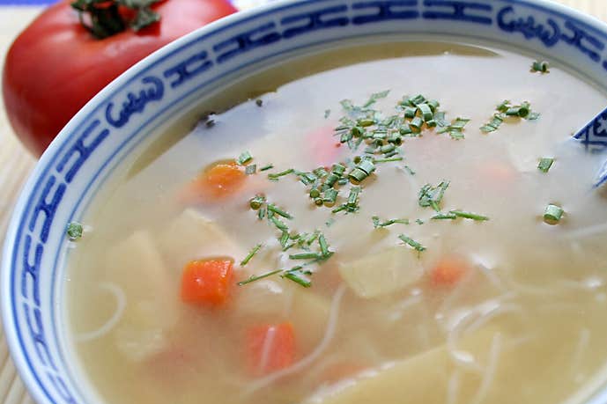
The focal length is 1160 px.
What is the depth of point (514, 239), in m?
0.26
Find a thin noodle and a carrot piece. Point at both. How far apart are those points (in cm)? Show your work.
Thin noodle: at (310, 356), depth ≈ 24.8 cm
Carrot piece: at (270, 348), depth ≈ 24.9 cm
Difference in the image plane ≈ 0.9 cm
Depth difference = 24.9 − 24.8 = 0.1 cm
Total distance = √(difference in the image plane² + depth difference²) = √(0.9² + 0.1²) = 0.9 cm
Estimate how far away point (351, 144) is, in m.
0.28
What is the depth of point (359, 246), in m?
0.26
